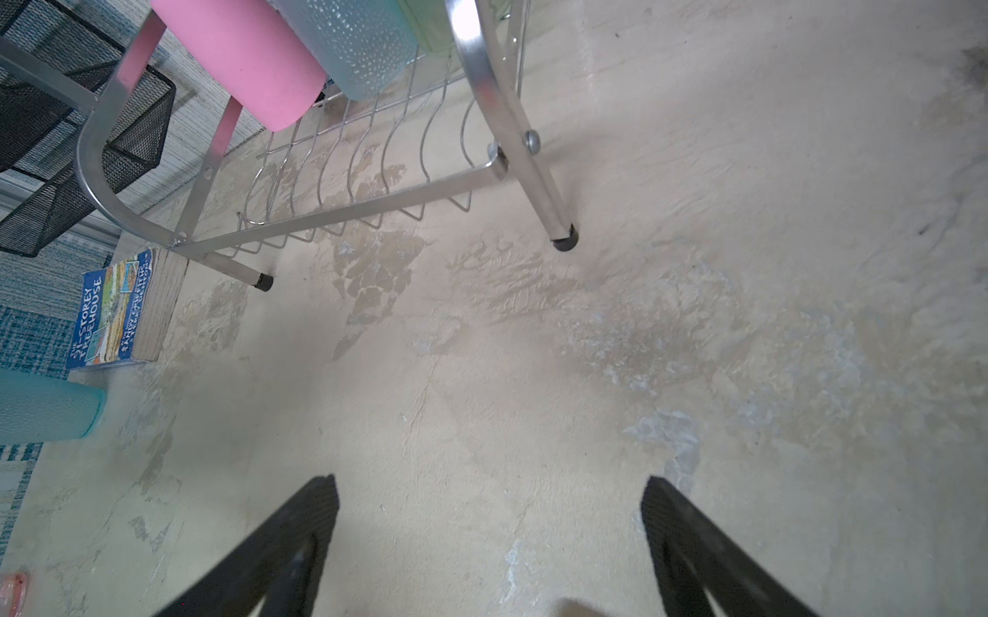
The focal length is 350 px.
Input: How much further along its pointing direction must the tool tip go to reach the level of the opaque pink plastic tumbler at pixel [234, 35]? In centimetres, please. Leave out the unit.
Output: 26.4
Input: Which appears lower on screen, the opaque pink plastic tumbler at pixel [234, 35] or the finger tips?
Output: the finger tips
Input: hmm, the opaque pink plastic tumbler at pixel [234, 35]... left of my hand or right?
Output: left
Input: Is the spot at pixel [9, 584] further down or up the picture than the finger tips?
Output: down
